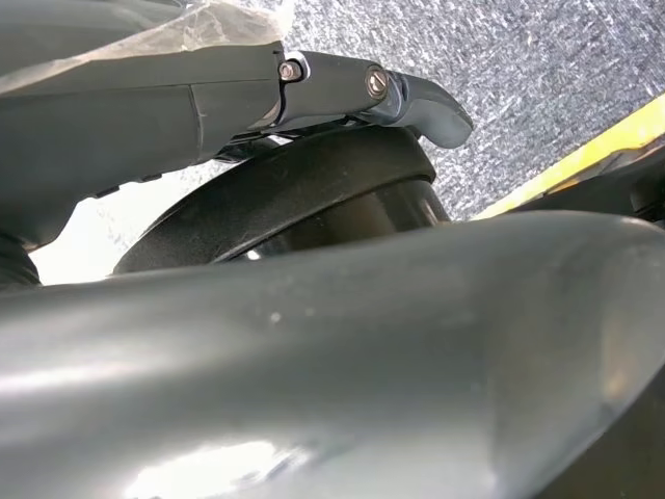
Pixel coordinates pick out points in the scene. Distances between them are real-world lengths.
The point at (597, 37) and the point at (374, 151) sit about 70.0 cm from each other.
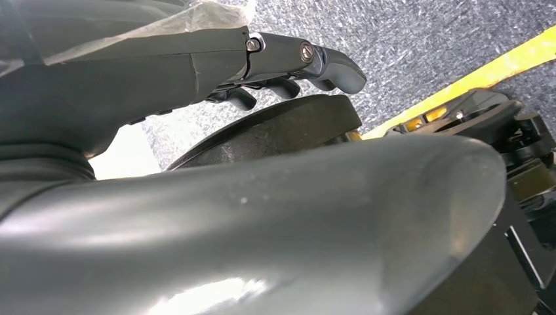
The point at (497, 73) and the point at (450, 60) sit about 10.2 cm from each other.
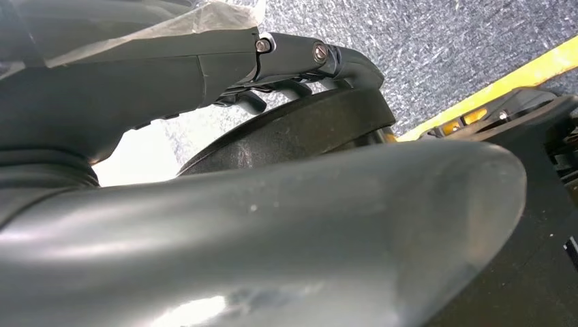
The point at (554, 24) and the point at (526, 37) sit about 4.3 cm from each other.
